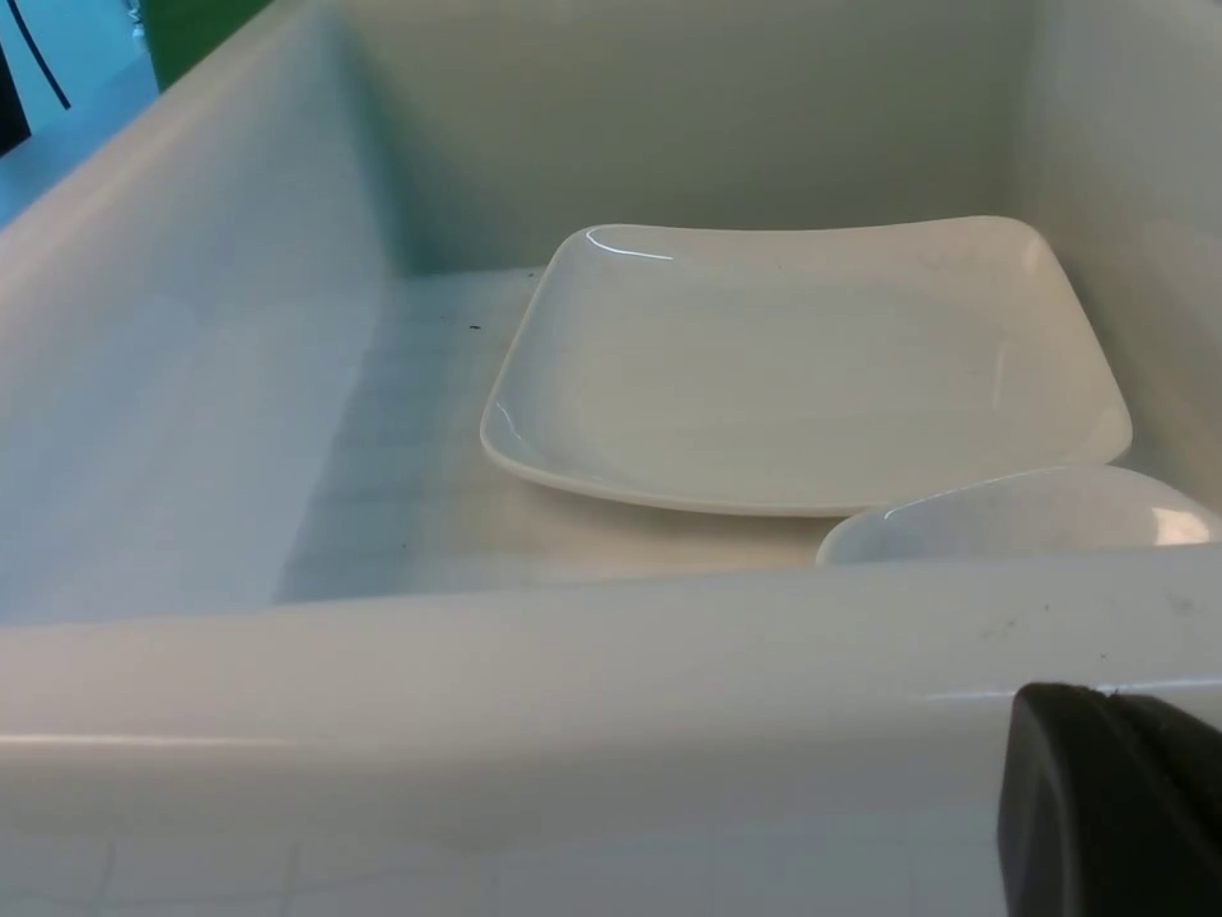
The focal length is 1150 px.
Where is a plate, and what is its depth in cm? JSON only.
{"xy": [830, 371], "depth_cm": 49.2}
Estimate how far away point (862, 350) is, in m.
0.51
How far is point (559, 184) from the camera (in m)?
0.58
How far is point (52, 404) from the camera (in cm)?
28.4
